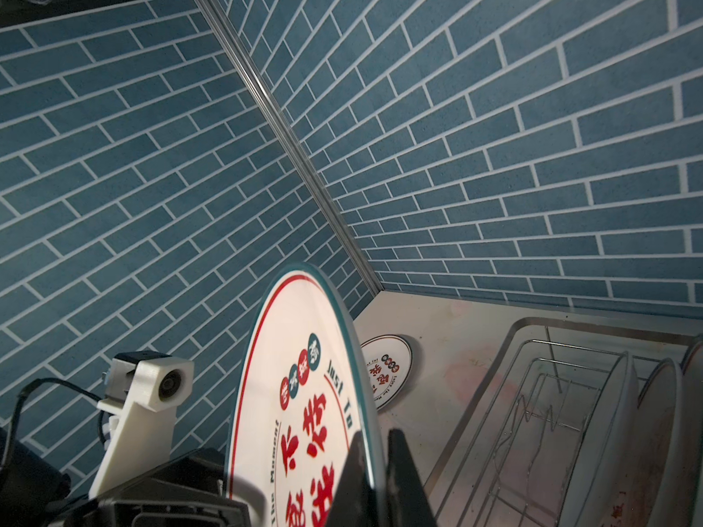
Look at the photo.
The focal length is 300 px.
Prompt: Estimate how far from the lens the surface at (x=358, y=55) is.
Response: 53.7 centimeters

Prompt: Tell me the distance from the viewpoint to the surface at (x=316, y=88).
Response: 66.2 centimeters

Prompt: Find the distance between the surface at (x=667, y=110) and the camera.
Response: 29.8 centimeters

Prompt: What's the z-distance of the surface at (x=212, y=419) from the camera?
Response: 72.5 centimeters

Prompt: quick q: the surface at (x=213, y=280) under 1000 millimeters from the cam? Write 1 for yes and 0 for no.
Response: 1

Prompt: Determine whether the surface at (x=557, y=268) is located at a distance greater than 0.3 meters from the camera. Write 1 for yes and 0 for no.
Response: 1

